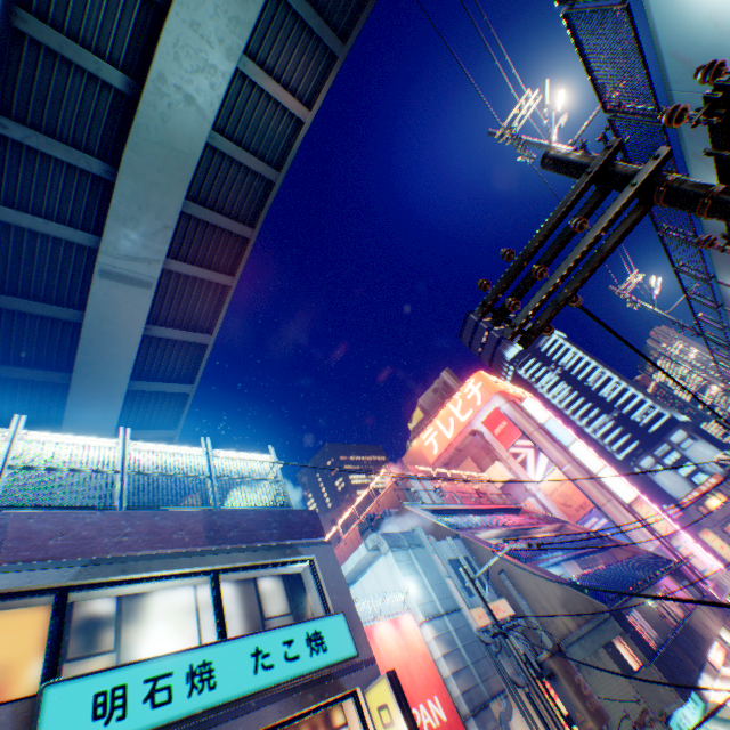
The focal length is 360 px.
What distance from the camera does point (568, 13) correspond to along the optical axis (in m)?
5.81

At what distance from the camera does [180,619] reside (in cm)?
758

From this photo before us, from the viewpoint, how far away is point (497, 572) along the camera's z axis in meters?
17.8

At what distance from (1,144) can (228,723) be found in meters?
17.6

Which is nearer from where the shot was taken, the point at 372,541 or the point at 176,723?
the point at 176,723

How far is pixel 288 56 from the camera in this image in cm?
1397

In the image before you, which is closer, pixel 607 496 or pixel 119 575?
pixel 119 575

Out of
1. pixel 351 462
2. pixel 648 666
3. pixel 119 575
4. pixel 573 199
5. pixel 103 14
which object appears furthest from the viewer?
pixel 351 462

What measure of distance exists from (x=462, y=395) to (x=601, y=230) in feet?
148

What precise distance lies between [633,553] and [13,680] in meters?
35.6

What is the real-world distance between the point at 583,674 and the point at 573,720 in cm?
795

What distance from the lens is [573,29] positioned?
20.0ft

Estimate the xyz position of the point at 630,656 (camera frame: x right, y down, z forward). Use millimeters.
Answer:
(11761, 12925, 16188)

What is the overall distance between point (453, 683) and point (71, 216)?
20808 mm

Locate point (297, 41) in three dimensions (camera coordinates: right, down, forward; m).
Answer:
(-2.57, -12.24, 13.82)

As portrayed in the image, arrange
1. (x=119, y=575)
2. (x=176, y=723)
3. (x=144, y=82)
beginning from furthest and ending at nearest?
(x=144, y=82) > (x=119, y=575) > (x=176, y=723)

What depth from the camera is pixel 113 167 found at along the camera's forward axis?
43.8 ft

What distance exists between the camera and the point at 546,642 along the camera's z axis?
51.1 feet

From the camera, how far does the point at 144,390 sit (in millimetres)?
19750

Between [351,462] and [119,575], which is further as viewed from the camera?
[351,462]

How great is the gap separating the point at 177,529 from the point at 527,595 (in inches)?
630

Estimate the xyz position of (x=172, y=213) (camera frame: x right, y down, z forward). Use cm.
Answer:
(-734, -577, 1395)

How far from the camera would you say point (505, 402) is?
42594 mm
